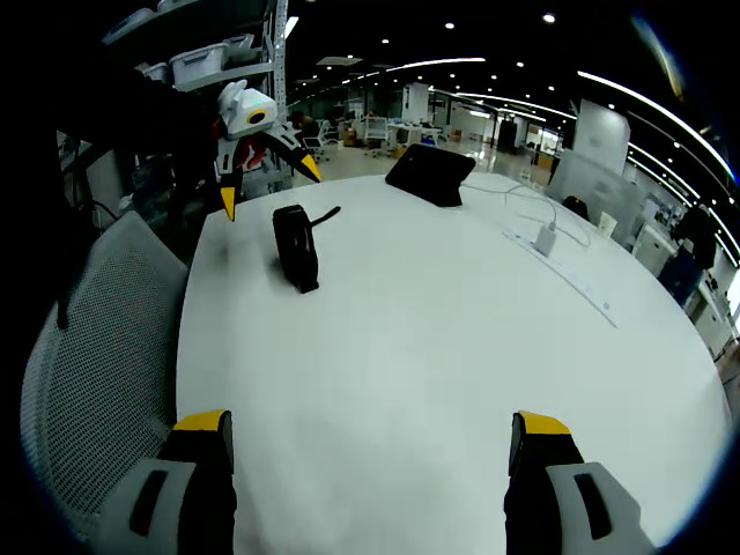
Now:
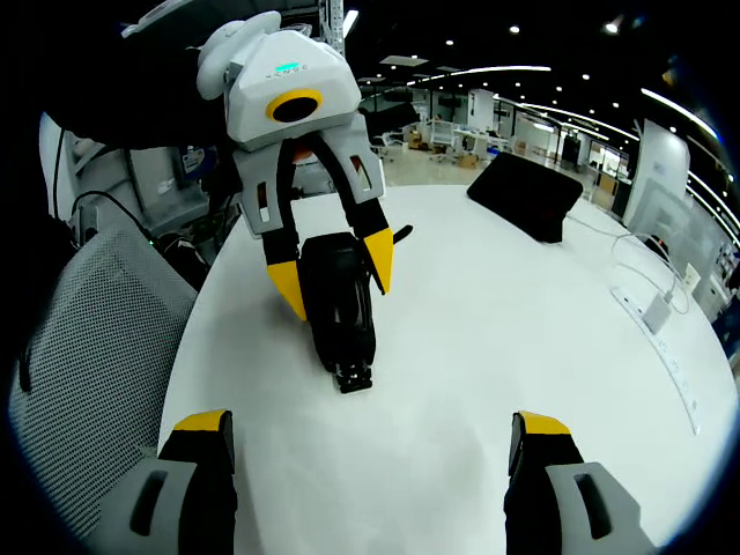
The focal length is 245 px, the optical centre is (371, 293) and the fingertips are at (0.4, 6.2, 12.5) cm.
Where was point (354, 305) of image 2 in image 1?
[305, 241]
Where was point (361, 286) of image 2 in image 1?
[308, 229]
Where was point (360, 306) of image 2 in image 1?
[308, 241]
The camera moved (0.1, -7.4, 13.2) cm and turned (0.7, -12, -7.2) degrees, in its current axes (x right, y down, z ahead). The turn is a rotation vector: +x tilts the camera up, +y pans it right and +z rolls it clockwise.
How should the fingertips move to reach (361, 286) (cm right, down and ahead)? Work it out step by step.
Match in image 1: (308, 229)
Lens distortion: too large to triangulate
Depth by eye ≈ 15.9 cm
Right of the camera = (x - centre x) × depth / focal length = (361 - 371) × 15.9 / 245 = -0.6 cm
Down from the camera = (y - centre y) × depth / focal length = (286 - 293) × 15.9 / 245 = -0.5 cm
From the fingertips = (right, down, depth) - fingertips = (-0.6, -0.5, 15.9) - (0.4, 6.2, 12.5) = (-1.0, -6.7, 3.4) cm
Would the fingertips close on that exact spot? no
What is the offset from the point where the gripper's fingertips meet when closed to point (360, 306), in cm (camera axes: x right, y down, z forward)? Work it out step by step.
Match in image 1: (308, 241)
Lens distortion: too large to triangulate
Depth by eye ≈ 16.1 cm
Right of the camera = (x - centre x) × depth / focal length = (360 - 371) × 16.1 / 245 = -0.7 cm
Down from the camera = (y - centre y) × depth / focal length = (306 - 293) × 16.1 / 245 = 0.9 cm
From the fingertips = (right, down, depth) - fingertips = (-0.7, 0.9, 16.1) - (0.4, 6.2, 12.5) = (-1.1, -5.3, 3.6) cm
Would the fingertips close on that exact spot? no
